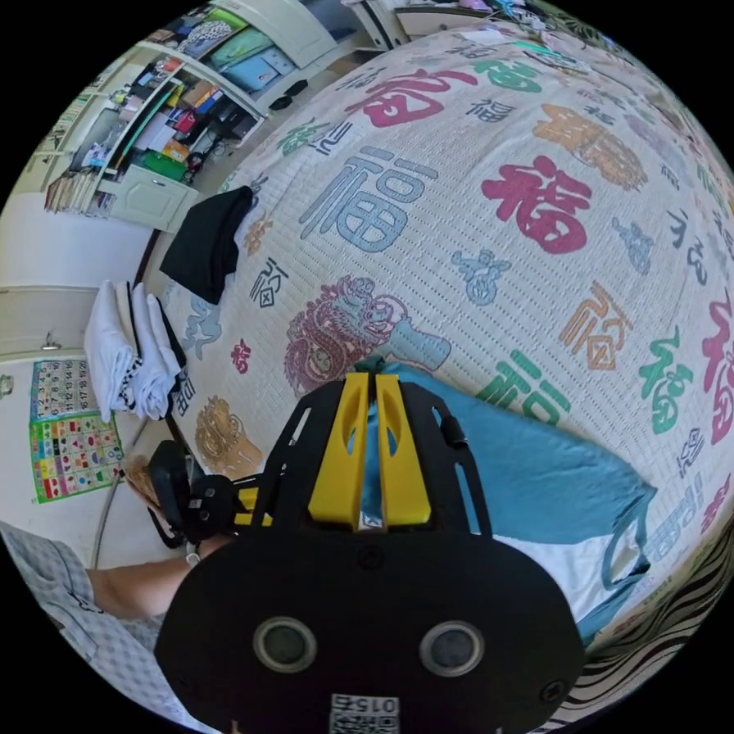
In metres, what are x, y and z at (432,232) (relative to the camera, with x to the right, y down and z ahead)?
(0.080, -0.168, 0.254)

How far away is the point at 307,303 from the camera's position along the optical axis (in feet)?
1.047

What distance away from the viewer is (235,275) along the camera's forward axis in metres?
0.385

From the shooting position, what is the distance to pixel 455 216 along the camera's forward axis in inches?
9.54

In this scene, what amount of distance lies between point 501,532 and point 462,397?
0.185m

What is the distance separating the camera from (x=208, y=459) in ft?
1.442

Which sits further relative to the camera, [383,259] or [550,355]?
[383,259]

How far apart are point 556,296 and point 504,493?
0.768 ft

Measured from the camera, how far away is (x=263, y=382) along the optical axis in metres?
0.360

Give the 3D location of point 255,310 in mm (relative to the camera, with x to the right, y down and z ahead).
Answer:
(-187, -96, 360)

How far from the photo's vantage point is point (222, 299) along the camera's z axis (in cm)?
40.5

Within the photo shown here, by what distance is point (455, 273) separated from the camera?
0.808ft

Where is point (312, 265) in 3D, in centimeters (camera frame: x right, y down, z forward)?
(-8.0, -14.8, 31.6)

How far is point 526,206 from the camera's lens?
20.5 cm

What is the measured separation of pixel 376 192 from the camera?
27.9 cm

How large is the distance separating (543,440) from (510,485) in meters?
0.064

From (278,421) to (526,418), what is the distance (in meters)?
0.346

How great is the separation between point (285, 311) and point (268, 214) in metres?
0.203

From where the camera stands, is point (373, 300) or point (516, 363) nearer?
point (516, 363)

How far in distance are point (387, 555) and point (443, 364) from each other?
231 mm
